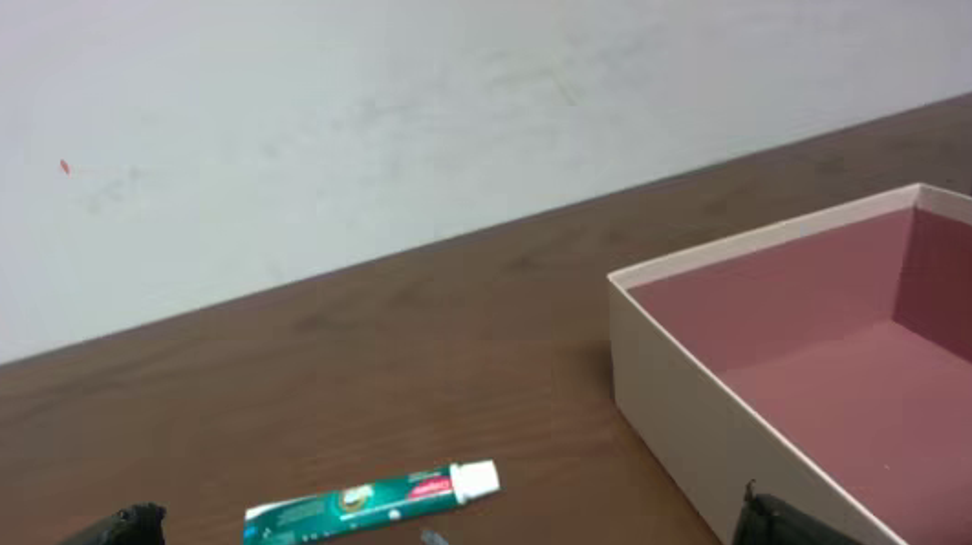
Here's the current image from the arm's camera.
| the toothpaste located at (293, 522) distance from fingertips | 252 mm |
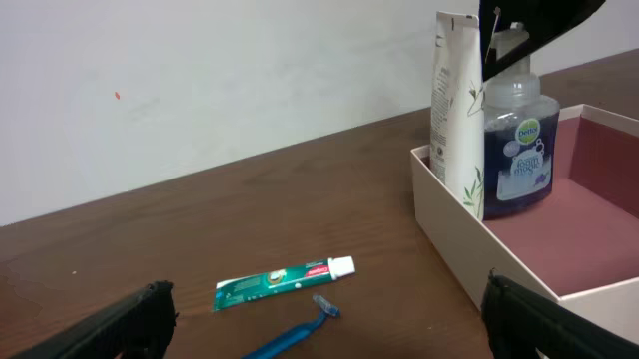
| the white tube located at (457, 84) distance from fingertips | 200 mm |
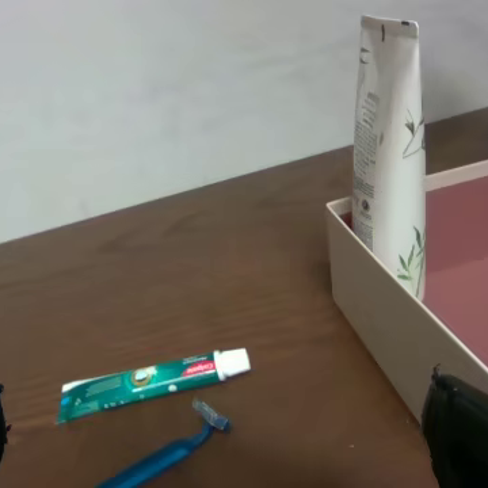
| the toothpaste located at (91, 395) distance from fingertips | 255 mm |
